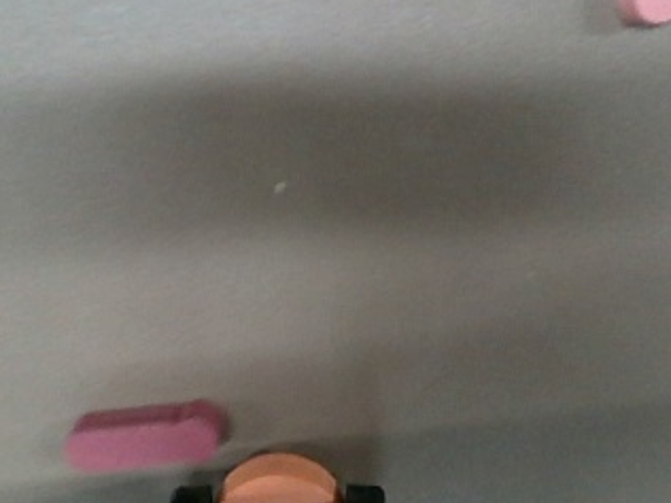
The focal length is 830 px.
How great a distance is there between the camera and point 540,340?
0.157 m

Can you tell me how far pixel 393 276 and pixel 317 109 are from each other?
0.034 meters

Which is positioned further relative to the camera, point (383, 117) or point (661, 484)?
point (661, 484)

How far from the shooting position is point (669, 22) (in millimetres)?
140

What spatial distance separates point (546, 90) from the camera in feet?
0.467

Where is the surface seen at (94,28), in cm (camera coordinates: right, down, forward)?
(-4.0, -3.7, 13.6)

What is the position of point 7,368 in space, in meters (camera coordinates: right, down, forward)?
(-0.061, 0.022, 0.153)

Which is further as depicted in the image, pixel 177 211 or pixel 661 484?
pixel 661 484

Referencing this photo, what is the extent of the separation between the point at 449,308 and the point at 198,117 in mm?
57

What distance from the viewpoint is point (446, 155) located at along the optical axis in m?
0.145

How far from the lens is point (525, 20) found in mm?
139

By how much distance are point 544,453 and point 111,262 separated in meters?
0.092

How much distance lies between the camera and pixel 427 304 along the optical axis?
0.503 feet

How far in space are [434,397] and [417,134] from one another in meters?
0.051

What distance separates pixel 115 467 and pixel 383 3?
3.81 inches

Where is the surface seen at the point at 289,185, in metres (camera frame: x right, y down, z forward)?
(-0.008, -0.012, 0.145)

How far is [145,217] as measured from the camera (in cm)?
14.6

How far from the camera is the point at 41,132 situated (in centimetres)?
14.0

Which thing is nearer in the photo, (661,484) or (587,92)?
(587,92)

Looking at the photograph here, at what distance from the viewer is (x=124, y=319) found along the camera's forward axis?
0.151 m

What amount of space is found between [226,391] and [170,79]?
5.9cm
